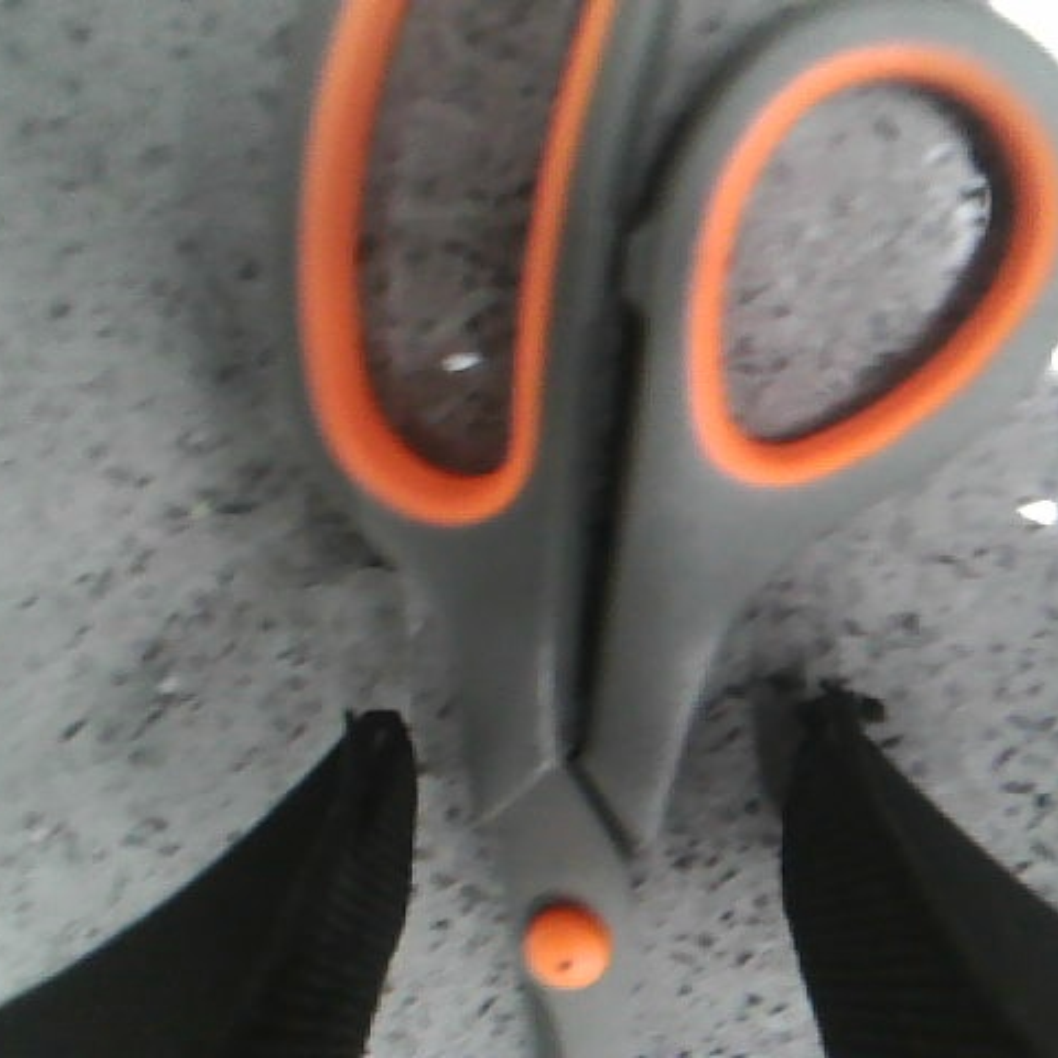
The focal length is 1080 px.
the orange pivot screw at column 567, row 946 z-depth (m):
0.129
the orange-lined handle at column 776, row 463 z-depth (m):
0.113
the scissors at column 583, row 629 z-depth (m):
0.121
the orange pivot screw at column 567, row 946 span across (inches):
0.4
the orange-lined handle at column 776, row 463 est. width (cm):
4.4
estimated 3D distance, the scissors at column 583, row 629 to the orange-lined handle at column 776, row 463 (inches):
1.1
